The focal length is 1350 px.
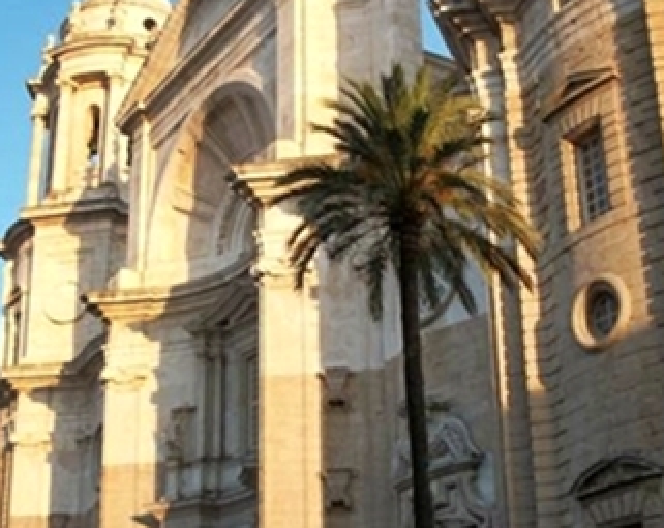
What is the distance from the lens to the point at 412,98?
70.6 feet

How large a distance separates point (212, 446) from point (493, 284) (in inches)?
535

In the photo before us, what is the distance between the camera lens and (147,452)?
1510 inches

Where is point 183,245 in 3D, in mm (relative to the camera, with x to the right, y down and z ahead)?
(-4480, -555, 40698)

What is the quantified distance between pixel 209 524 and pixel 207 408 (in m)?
3.33

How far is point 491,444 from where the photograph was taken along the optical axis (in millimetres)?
26164

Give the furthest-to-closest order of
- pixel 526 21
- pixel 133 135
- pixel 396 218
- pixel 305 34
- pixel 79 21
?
pixel 79 21, pixel 133 135, pixel 305 34, pixel 526 21, pixel 396 218

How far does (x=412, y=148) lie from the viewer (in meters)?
21.1

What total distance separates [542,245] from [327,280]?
809 cm

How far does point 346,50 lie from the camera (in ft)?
109

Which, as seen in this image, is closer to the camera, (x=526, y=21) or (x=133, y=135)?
(x=526, y=21)

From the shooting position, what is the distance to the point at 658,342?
21.3 m

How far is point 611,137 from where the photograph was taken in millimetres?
23064

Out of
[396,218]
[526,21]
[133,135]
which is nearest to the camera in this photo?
[396,218]

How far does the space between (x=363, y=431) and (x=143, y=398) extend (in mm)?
10855

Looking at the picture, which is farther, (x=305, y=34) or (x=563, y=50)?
(x=305, y=34)

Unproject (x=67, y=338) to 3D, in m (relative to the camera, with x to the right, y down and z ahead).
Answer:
(-9.33, 2.63, 47.61)

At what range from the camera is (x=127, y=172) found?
5030cm

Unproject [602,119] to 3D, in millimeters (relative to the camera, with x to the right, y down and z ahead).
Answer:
(4685, -2501, 23328)

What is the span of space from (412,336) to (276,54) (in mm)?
16956

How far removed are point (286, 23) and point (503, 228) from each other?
568 inches

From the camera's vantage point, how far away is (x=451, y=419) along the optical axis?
2728 cm

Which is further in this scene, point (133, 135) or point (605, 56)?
point (133, 135)
